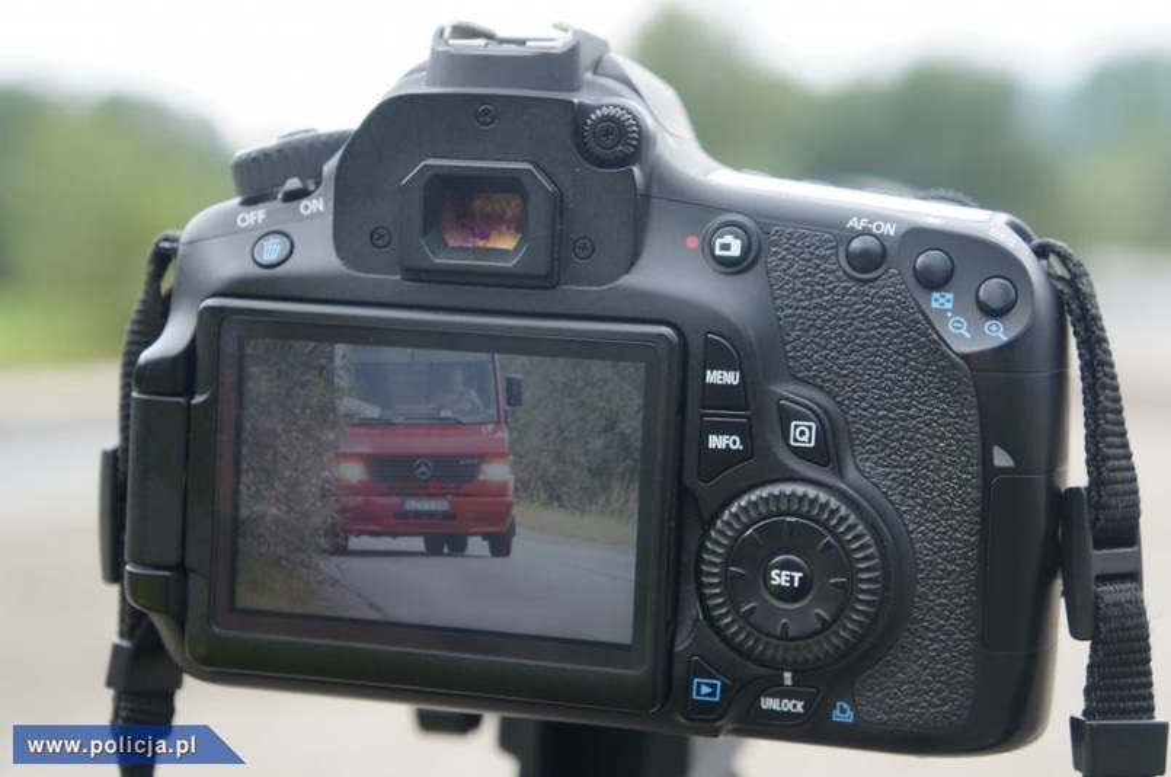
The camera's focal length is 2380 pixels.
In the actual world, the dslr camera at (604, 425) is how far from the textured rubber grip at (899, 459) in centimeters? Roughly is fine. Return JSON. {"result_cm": 4}
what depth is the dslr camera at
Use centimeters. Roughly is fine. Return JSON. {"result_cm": 36}
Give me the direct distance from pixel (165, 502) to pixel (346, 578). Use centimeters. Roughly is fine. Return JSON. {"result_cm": 3}
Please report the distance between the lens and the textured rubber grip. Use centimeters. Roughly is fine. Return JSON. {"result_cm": 36}
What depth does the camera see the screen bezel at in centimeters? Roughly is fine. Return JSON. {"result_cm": 37}
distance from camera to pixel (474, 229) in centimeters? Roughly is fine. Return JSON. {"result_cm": 37}
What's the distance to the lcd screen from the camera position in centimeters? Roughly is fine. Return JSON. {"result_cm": 36}
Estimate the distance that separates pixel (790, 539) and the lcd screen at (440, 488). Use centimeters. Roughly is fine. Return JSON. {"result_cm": 5}
